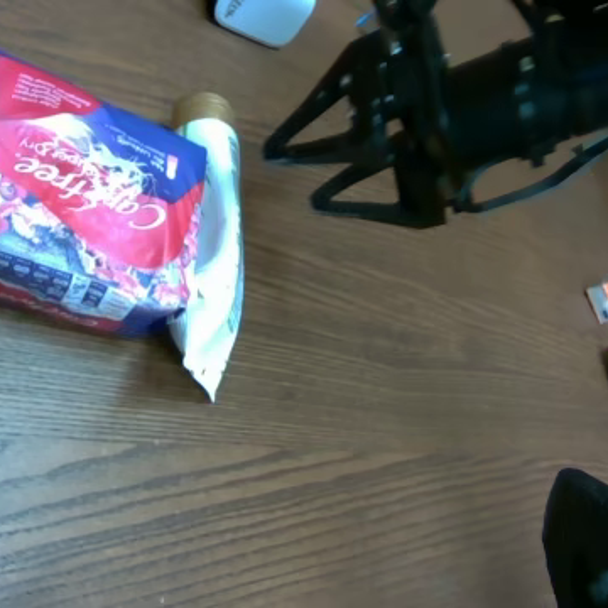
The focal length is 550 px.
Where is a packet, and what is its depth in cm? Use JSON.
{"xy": [66, 220], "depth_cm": 27.8}
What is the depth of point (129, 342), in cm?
33.8
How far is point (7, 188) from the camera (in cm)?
26.5
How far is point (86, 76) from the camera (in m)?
0.394
